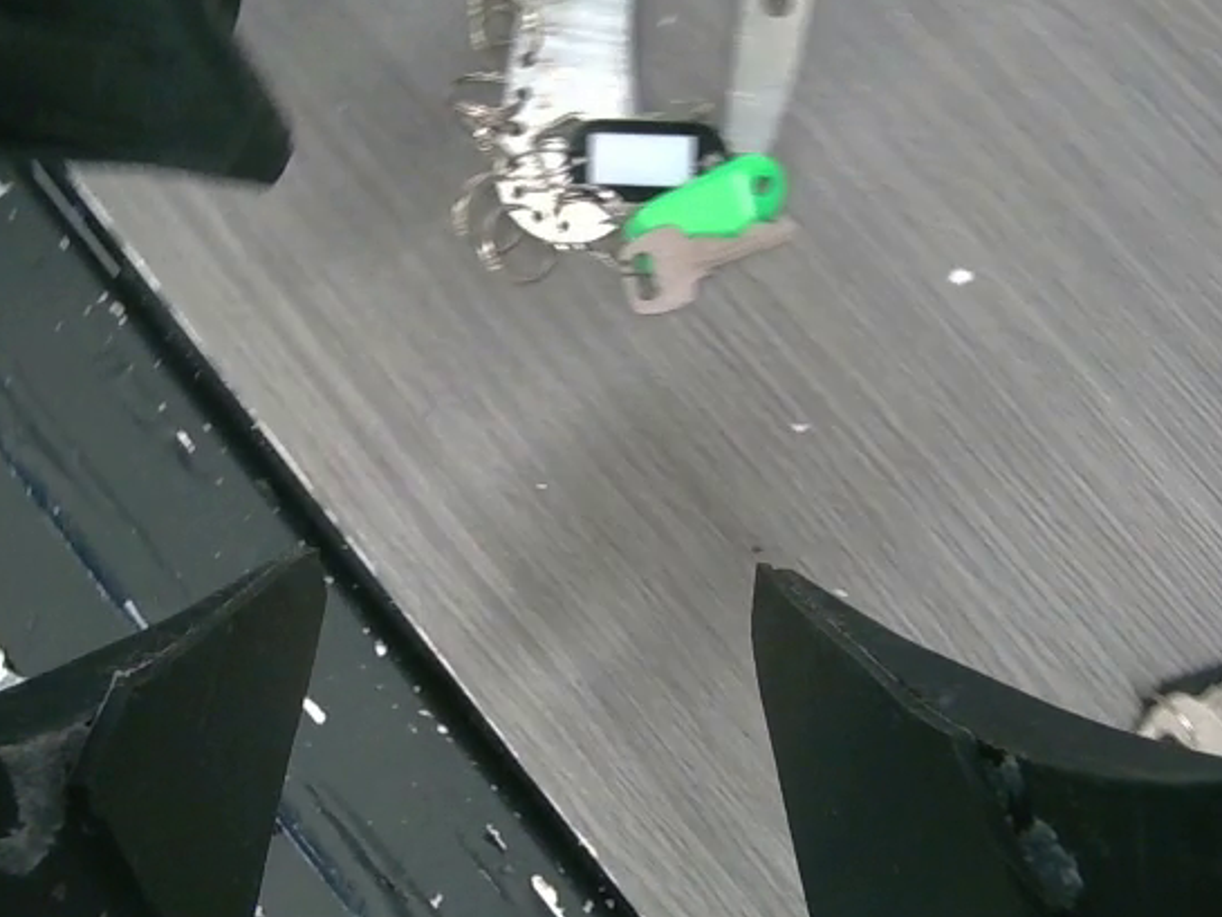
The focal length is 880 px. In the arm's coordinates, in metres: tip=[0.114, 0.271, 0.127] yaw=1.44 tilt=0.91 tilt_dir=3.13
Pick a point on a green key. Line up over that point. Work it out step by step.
Green key: at (741, 193)
Where the gripper would land: (592, 552)
Error right in the image ≈ 0.042 m
Error up in the image ≈ 0.101 m
Image right, in the arm's axes = (cos(yaw), sin(yaw)) = (cos(1.44), sin(1.44)) = (0.130, 0.991)
Image up, in the arm's axes = (-sin(yaw), cos(yaw)) = (-0.991, 0.130)
Move = error right · image right + error up · image up = 0.042 · (0.130, 0.991) + 0.101 · (-0.991, 0.130) = (-0.095, 0.055) m
Goal = tip + move = (0.114, 0.271) + (-0.095, 0.055) = (0.019, 0.326) m
Distance to move = √((-0.095)² + 0.055²) = 0.110 m
Lined up before moving (within 0.02 m)? 0.110 ≥ 0.02, so no
